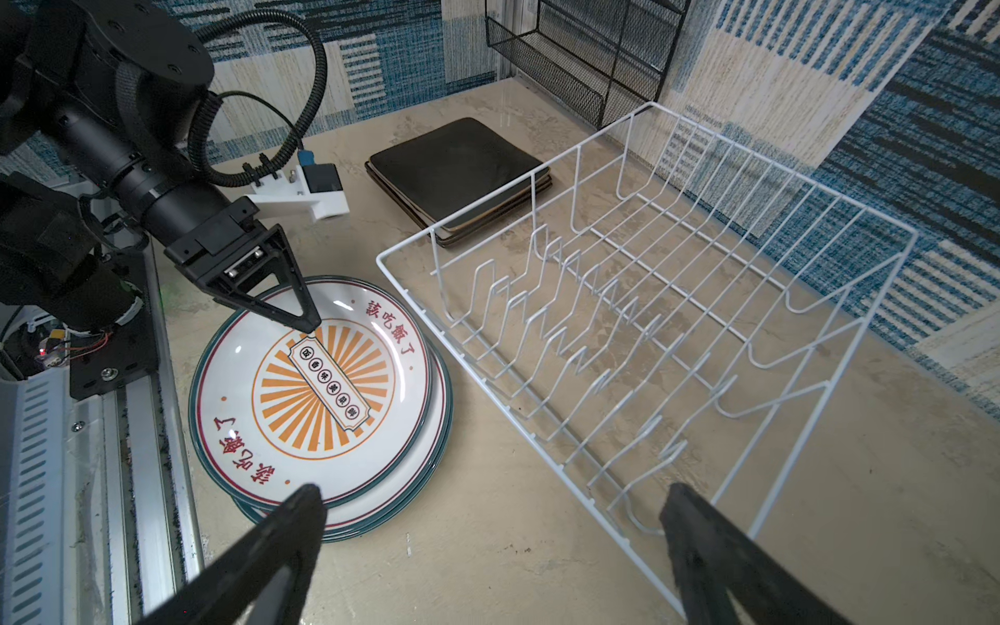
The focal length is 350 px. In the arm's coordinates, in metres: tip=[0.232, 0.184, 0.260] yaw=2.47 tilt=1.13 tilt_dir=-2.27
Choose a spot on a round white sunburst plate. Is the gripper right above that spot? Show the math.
Round white sunburst plate: pixel (307, 409)
Spot straight below the gripper: (476, 570)
Error right in the picture ≈ -0.162 m
Error up in the picture ≈ 0.117 m
Picture right, in the arm's axes = (cos(yaw), sin(yaw)) = (cos(2.47), sin(2.47)) = (-0.783, 0.622)
Picture up, in the arm's axes = (-sin(yaw), cos(yaw)) = (-0.622, -0.783)
Move = error right * picture right + error up * picture up = -0.162 * (-0.783, 0.622) + 0.117 * (-0.622, -0.783) = (0.054, -0.192) m
Target = tip + move = (0.232, 0.184) + (0.054, -0.192) = (0.286, -0.008) m
Length of the move = sqrt(0.054^2 + (-0.192)^2) = 0.199 m
Lined up (within 0.02 m)? 0.199 >= 0.02, so no
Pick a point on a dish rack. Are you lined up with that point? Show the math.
Dish rack: pixel (658, 315)
Spot straight below the gripper: (476, 570)
Error right in the picture ≈ 0.214 m
Error up in the picture ≈ 0.235 m
Picture right, in the arm's axes = (cos(yaw), sin(yaw)) = (cos(2.47), sin(2.47)) = (-0.783, 0.622)
Picture up, in the arm's axes = (-sin(yaw), cos(yaw)) = (-0.622, -0.783)
Move = error right * picture right + error up * picture up = 0.214 * (-0.783, 0.622) + 0.235 * (-0.622, -0.783) = (-0.314, -0.051) m
Target = tip + move = (0.232, 0.184) + (-0.314, -0.051) = (-0.082, 0.133) m
Length of the move = sqrt((-0.314)^2 + (-0.051)^2) = 0.318 m
Lined up (within 0.02 m)? 0.318 >= 0.02, so no
